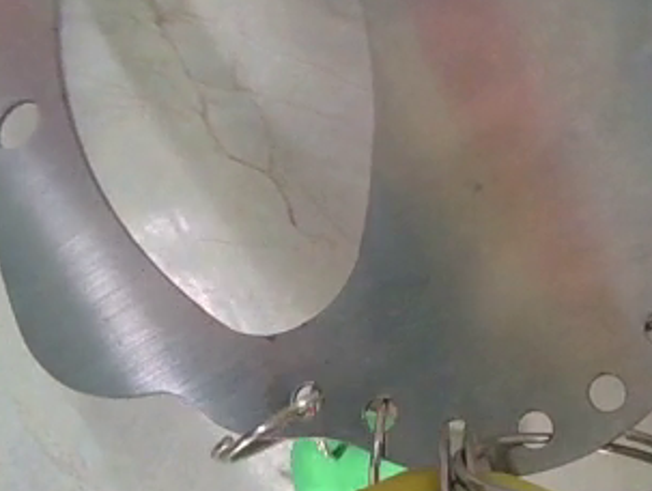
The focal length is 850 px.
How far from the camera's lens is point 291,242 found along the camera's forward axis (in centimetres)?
16.5

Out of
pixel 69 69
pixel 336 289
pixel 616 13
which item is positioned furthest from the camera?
pixel 69 69

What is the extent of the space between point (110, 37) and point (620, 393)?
0.123 meters

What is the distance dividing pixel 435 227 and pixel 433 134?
1.7 centimetres

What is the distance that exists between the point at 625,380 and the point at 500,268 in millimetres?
28

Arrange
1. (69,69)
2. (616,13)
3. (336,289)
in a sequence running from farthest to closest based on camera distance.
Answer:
1. (69,69)
2. (336,289)
3. (616,13)

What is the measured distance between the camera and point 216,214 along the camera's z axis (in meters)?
0.171

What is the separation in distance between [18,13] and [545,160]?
0.117 metres

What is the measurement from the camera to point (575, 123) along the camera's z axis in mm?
139

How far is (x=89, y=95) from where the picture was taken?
0.182 m

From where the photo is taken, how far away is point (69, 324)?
0.578 feet

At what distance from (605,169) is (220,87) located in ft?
0.256

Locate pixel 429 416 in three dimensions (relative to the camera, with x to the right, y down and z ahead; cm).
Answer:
(1.8, 2.9, 14.2)

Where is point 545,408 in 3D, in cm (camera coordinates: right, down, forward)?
(3.6, 2.7, 13.7)

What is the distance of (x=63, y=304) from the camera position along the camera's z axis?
177mm

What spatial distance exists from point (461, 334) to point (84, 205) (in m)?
0.082

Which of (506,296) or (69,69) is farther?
(69,69)

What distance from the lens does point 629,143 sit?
13.6cm

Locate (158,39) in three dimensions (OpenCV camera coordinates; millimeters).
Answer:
(-34, -42, 177)

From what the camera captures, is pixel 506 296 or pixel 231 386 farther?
pixel 231 386

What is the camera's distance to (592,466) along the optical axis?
14.3 cm

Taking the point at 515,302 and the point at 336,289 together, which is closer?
the point at 515,302

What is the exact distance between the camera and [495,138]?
0.145 m
